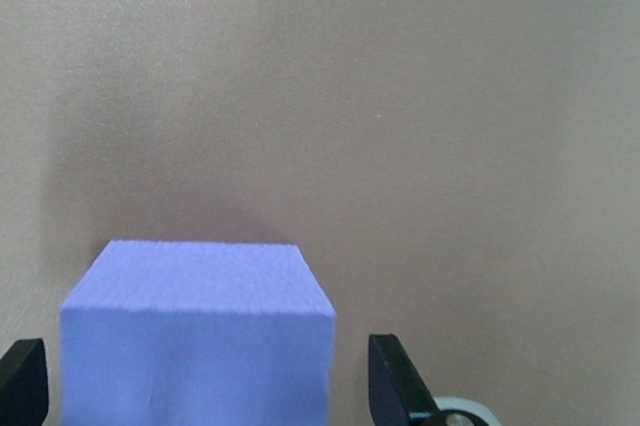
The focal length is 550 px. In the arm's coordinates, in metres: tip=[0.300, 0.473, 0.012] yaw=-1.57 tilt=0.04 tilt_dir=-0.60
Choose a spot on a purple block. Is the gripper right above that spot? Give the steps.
Purple block: pixel (198, 346)
Spot straight below the gripper: (207, 346)
Offset right in the picture: about 0.000 m
Offset up in the picture: about 0.020 m
Picture right, in the arm's axes = (cos(yaw), sin(yaw)) = (cos(-1.57), sin(-1.57)) = (0.001, -1.000)
Picture up, in the arm's axes = (-sin(yaw), cos(yaw)) = (1.000, 0.001)
Move = offset right * picture right + offset up * picture up = 0.000 * (0.001, -1.000) + 0.020 * (1.000, 0.001) = (0.020, 0.000) m
Target = tip + move = (0.300, 0.473) + (0.020, 0.000) = (0.320, 0.473) m
Length of the move = sqrt(0.020^2 + 0.000^2) = 0.02000 m
Lined up (within 0.02 m)? 0.02000 >= 0.02, so no
